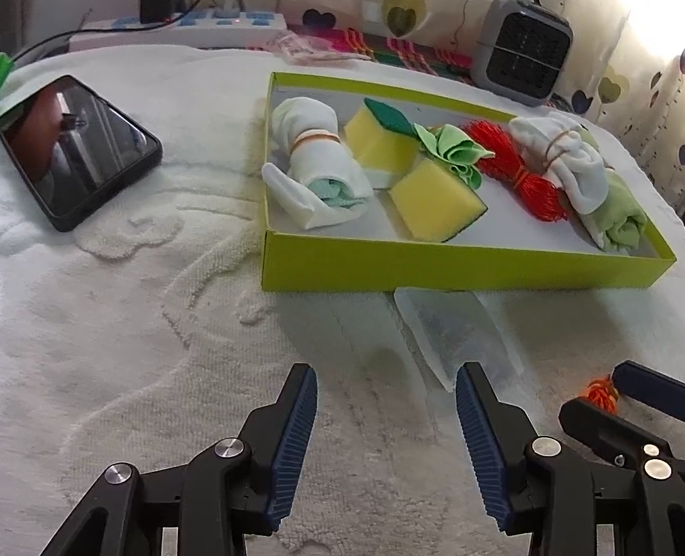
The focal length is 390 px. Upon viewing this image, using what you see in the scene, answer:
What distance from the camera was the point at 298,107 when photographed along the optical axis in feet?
0.637

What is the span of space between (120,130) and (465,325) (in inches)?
8.64

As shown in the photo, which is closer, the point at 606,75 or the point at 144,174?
the point at 144,174

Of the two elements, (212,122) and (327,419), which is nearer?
(327,419)

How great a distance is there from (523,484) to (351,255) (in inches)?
4.00

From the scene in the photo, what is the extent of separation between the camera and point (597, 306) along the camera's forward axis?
0.201 meters

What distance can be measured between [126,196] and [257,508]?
0.172m

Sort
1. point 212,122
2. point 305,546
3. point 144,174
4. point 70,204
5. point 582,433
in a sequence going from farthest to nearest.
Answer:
point 212,122
point 144,174
point 70,204
point 582,433
point 305,546

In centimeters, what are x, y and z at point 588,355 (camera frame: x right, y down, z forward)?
(13.2, 4.3, 17.6)

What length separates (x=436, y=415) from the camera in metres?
0.143

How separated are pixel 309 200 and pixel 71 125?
0.584 feet

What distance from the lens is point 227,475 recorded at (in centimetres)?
7.2

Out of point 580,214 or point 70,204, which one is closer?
point 70,204

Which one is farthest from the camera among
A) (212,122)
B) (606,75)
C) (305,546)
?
(606,75)

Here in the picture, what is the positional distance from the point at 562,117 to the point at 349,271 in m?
0.213

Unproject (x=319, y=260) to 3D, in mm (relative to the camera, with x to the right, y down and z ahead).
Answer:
(-9, -7, 147)

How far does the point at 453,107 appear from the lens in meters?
0.257

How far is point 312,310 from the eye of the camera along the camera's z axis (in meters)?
0.164

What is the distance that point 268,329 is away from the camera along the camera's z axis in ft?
0.505

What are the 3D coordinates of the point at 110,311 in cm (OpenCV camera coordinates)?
(-9.8, 1.4, 14.2)

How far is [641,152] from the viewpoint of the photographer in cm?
71.4

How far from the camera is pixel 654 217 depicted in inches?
12.25

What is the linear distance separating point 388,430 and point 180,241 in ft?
0.404
